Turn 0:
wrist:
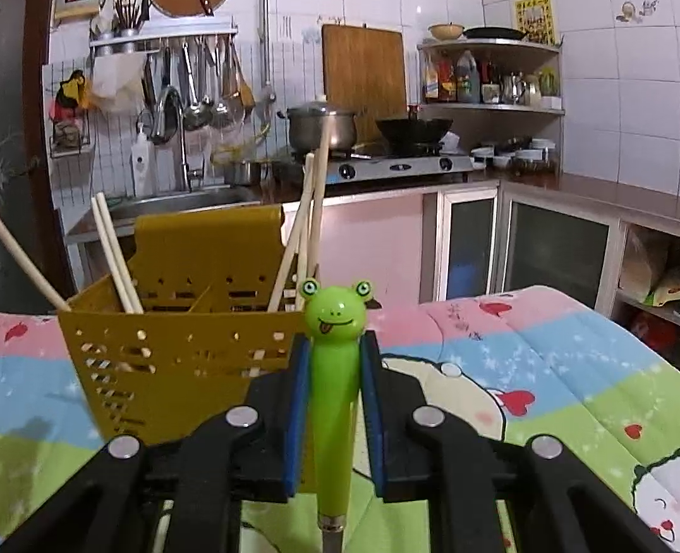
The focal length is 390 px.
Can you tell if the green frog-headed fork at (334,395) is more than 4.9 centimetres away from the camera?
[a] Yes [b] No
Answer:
a
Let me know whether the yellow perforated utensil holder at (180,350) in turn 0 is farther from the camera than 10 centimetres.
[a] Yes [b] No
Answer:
a
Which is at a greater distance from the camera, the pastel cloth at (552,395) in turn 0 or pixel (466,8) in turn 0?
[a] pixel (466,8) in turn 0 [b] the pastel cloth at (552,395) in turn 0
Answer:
a
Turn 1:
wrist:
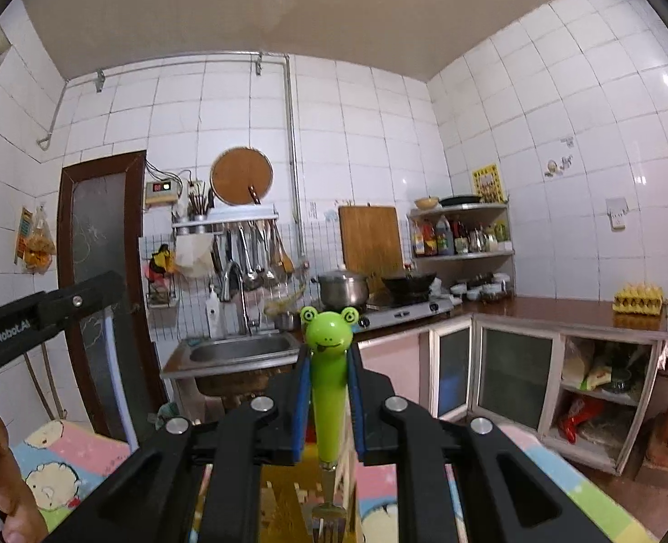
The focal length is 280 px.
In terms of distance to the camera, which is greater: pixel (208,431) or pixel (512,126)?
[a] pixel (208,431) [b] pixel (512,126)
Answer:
b
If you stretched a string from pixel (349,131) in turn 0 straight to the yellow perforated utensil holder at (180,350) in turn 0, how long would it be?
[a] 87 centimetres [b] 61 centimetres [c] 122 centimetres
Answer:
c
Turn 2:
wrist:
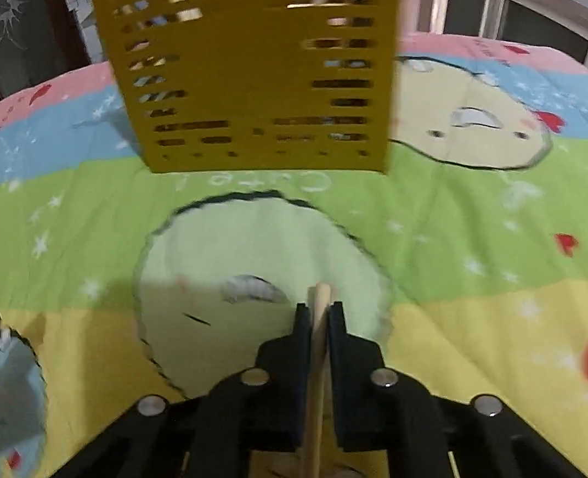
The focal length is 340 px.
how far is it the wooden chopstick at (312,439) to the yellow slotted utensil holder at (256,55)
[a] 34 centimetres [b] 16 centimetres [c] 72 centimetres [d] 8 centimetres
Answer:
b
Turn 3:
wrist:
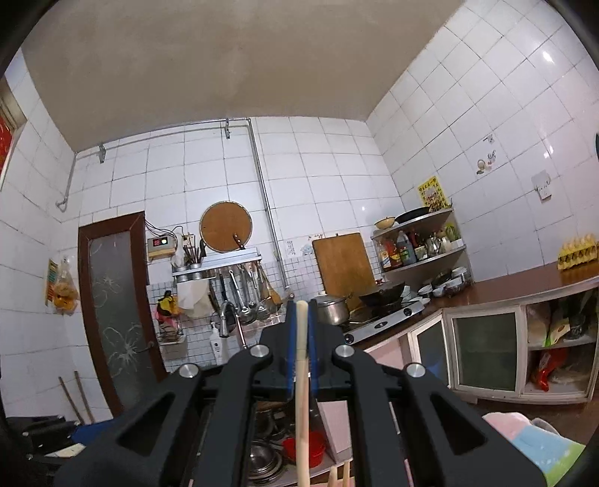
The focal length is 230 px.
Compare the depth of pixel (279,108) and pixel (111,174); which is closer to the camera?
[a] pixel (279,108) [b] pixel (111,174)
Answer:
b
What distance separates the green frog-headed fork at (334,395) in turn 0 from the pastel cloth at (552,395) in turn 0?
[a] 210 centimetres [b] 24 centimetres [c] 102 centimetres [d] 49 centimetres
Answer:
b
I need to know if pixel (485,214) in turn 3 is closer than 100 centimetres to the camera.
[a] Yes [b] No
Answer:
b
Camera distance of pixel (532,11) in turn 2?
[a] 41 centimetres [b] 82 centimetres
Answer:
b
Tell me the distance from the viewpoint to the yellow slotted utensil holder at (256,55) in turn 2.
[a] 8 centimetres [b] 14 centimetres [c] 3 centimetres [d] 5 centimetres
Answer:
b
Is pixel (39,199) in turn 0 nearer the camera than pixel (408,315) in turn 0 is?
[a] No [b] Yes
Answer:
a
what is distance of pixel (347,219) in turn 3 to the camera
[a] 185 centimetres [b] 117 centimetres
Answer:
a
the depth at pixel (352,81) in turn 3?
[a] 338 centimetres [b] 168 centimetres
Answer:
b
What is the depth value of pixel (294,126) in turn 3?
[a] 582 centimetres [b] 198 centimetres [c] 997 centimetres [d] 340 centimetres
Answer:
b
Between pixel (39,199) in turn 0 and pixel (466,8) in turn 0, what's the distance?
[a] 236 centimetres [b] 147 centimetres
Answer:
a
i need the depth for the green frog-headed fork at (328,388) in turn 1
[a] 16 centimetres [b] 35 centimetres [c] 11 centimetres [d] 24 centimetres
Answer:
c
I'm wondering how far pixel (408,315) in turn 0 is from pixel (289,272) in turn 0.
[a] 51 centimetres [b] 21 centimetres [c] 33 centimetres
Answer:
b
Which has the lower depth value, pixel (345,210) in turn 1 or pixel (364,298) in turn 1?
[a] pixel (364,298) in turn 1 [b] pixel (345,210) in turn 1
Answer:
a
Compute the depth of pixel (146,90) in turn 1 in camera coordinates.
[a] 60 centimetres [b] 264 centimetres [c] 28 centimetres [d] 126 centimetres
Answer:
d
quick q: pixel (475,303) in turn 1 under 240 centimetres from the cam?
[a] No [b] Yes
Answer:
b
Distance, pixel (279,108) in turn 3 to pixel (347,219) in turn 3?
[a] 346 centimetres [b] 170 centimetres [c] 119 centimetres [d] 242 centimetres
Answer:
c
